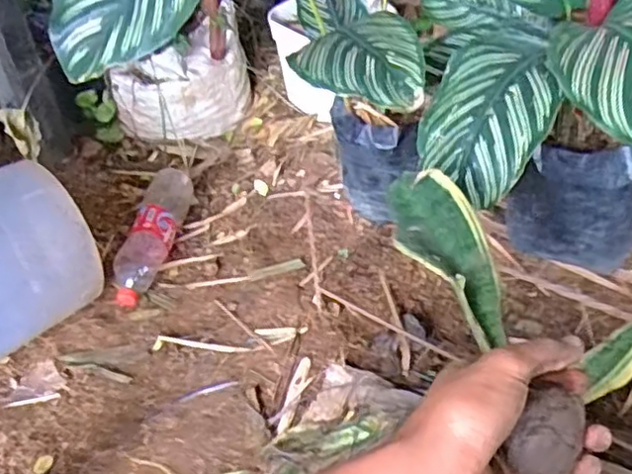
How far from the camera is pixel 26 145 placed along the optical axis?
3.909ft

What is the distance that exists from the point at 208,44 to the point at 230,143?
22.4cm

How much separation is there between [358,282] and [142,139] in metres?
0.63

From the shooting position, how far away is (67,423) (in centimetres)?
99.8

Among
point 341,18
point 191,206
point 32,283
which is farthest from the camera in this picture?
point 191,206

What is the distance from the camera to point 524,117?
1.874ft

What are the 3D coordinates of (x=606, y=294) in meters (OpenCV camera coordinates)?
(0.482, 0.095, 1.121)

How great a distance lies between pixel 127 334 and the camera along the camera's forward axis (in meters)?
1.13

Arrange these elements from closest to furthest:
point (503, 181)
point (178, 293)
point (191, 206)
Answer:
point (503, 181), point (178, 293), point (191, 206)

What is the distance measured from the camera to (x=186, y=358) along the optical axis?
3.561ft

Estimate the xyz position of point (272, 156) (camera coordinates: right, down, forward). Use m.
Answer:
(-0.094, -0.173, 1.439)

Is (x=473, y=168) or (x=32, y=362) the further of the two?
(x=32, y=362)

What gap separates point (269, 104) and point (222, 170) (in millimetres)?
250

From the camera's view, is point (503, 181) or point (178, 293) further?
point (178, 293)

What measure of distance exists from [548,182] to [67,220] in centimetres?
69.9

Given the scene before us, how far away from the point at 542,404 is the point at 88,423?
2.681 ft

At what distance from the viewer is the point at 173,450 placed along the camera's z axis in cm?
97.3

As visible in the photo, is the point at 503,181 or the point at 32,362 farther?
the point at 32,362

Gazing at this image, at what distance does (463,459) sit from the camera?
30.7 centimetres

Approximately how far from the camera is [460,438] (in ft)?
1.01

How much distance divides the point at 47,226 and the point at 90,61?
1.492ft

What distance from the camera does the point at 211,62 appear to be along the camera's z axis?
1441mm

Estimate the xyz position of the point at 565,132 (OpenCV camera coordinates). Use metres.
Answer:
(0.266, -0.112, 0.720)
